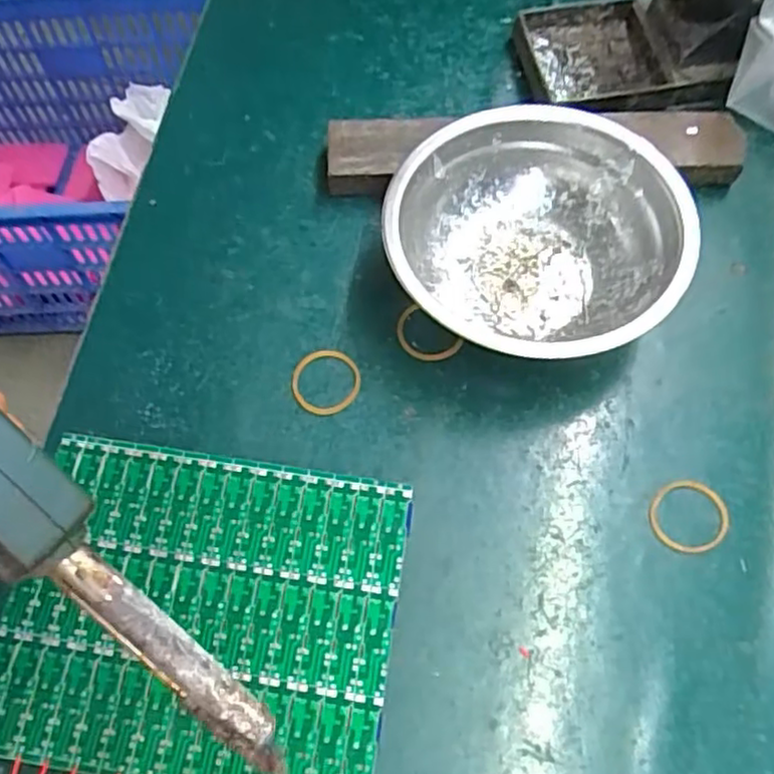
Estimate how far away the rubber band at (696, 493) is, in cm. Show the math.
Edge pixels: (647, 517), (730, 518)
Actual size ≈ 3.4 cm
Apparent size = sqrt((730 - 647)^2 + (518 - 517)^2) = 83 px
Focal length ≈ 690 px
Depth = focal length * actual size / apparent size = 690 * 3.4 / 83 = 28.3 cm
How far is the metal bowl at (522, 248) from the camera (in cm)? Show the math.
Edge pixels: (381, 232), (701, 232)
Actual size ≈ 14.4 cm
Apparent size = 701 - 381 = 320 px
Depth = focal length * actual size / apparent size = 690 * 14.4 / 320 = 31.1 cm
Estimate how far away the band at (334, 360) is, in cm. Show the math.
Edge pixels: (290, 383), (361, 383)
Actual size ≈ 3.2 cm
Apparent size = 361 - 290 = 71 px
Depth = focal length * actual size / apparent size = 690 * 3.2 / 71 = 31.1 cm
